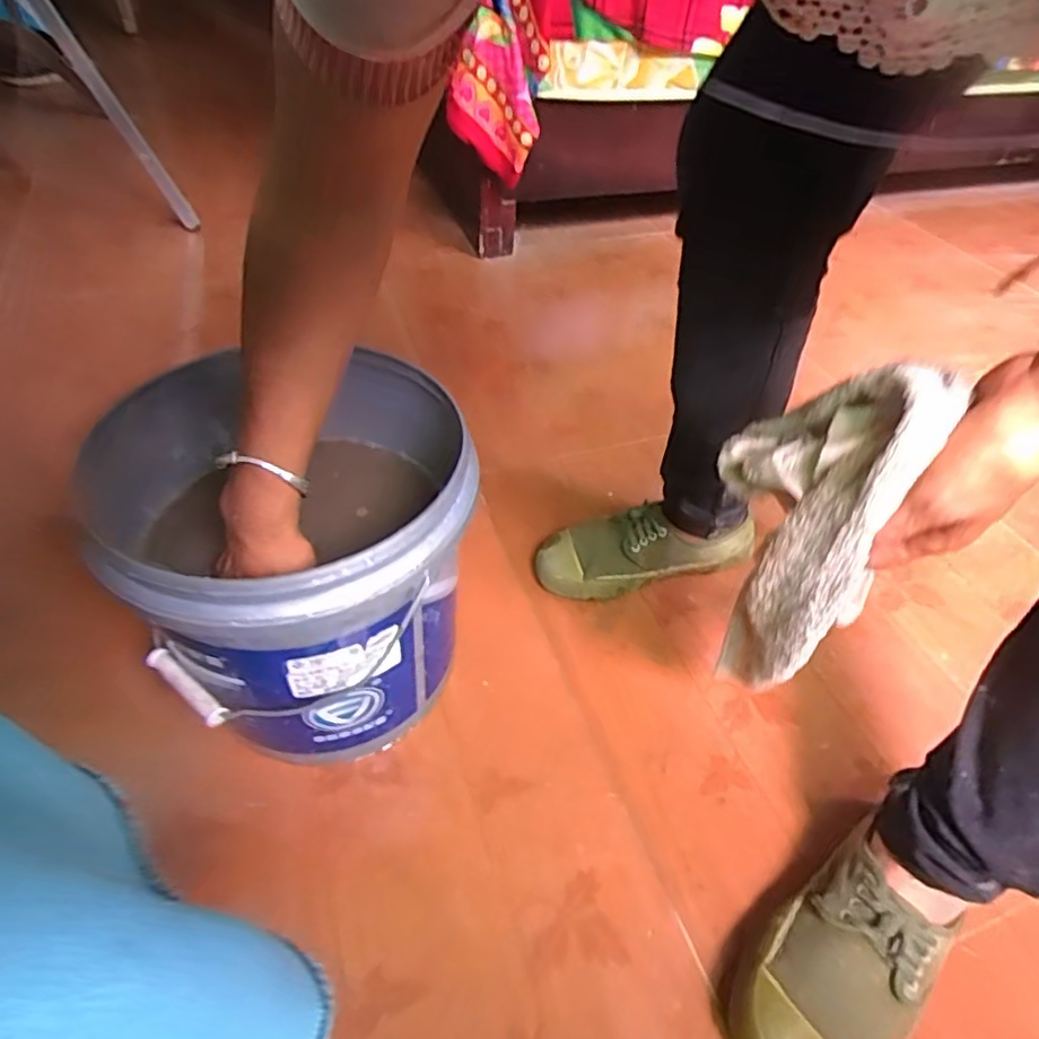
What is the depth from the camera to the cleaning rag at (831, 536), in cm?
41.1
